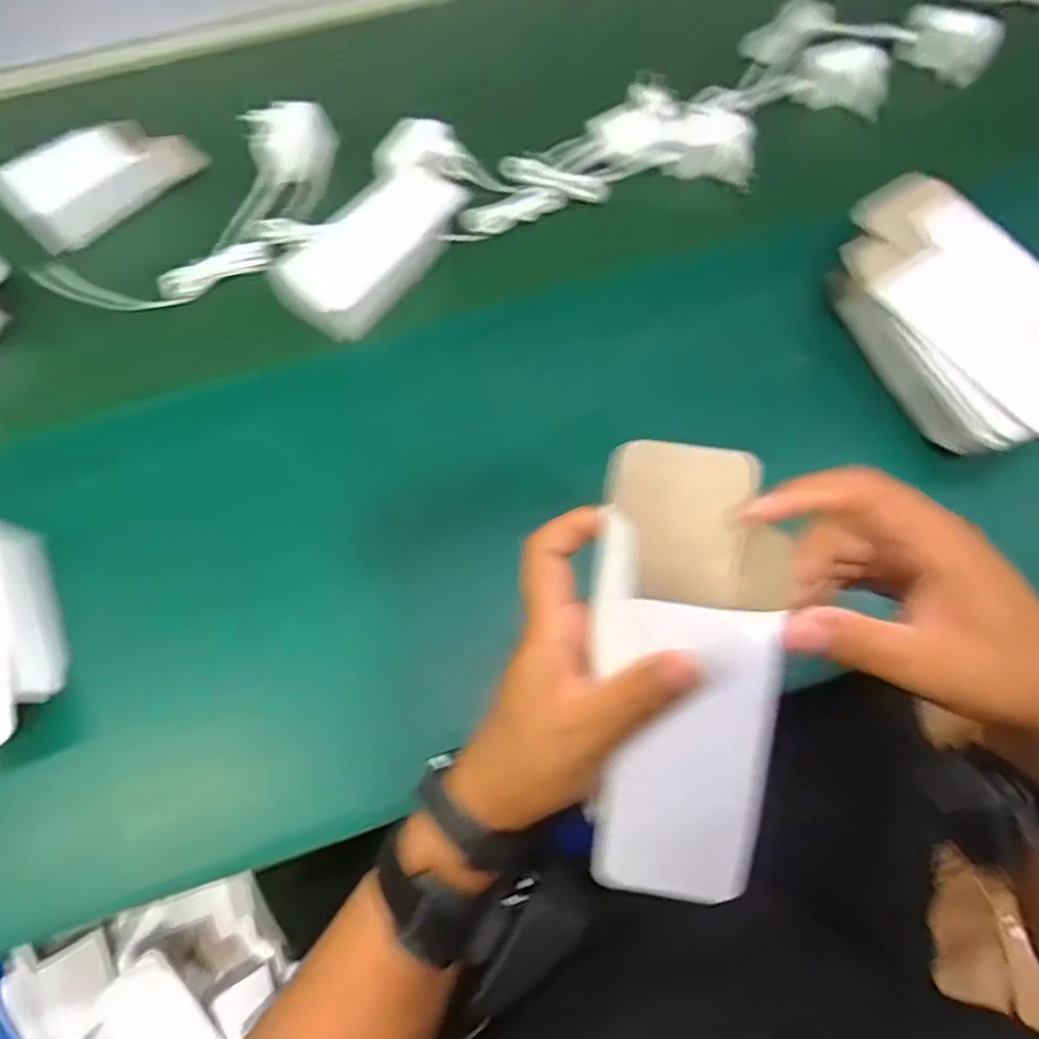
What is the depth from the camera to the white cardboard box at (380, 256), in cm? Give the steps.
Edges: (300, 318), (441, 178)
Real span across the line of sight ≈ 15.9 cm
Span in pixels = √((441 - 300)² + (318 - 178)²) = 199 px
Focal length ≈ 670 px
Depth = focal length × real span / span in pixels = 670 × 15.9 / 199 = 53.5 cm
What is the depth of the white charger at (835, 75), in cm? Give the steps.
Edges: (795, 70), (888, 88)
Real span across the line of sight ≈ 8.3 cm
Span in pixels = √((888 - 795)² + (88 - 70)²) = 95 px
Depth = focal length × real span / span in pixels = 670 × 8.3 / 95 = 58.5 cm
